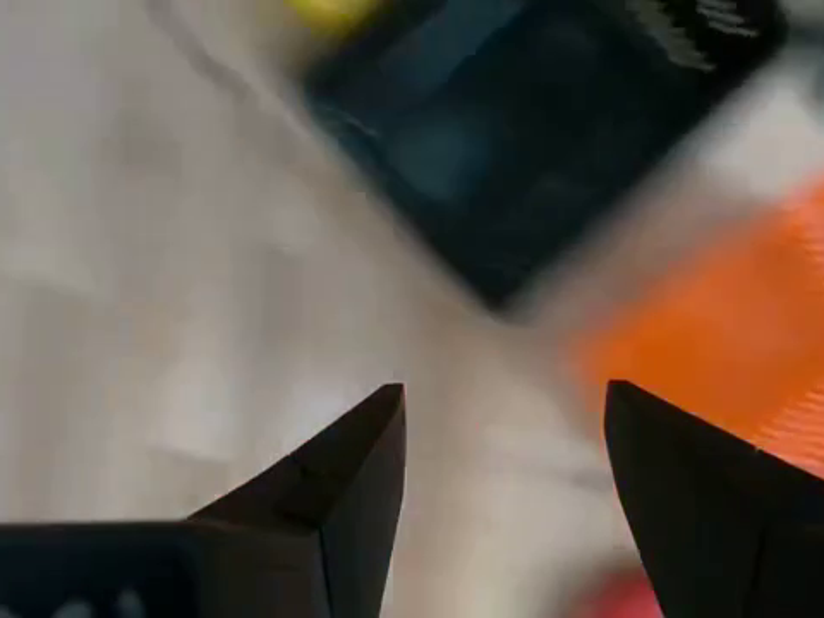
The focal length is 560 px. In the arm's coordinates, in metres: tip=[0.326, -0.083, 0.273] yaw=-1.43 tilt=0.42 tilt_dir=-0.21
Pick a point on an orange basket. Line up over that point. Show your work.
Orange basket: pixel (812, 335)
Going straight down, the gripper lands at: (411, 347)
Gap right in the picture ≈ 0.314 m
Gap up in the picture ≈ 0.009 m
Picture right, in the arm's axes = (cos(yaw), sin(yaw)) = (cos(-1.43), sin(-1.43)) = (0.140, -0.990)
Picture up, in the arm's axes = (-sin(yaw), cos(yaw)) = (0.990, 0.140)
Move = gap right · picture right + gap up · picture up = 0.314 · (0.140, -0.990) + 0.009 · (0.990, 0.140) = (0.053, -0.310) m
Goal = tip + move = (0.326, -0.083) + (0.053, -0.310) = (0.379, -0.393) m
Length of the move = √(0.053² + (-0.310)²) = 0.314 m
Already lined up (within 0.02 m)? 0.314 ≥ 0.02, so no
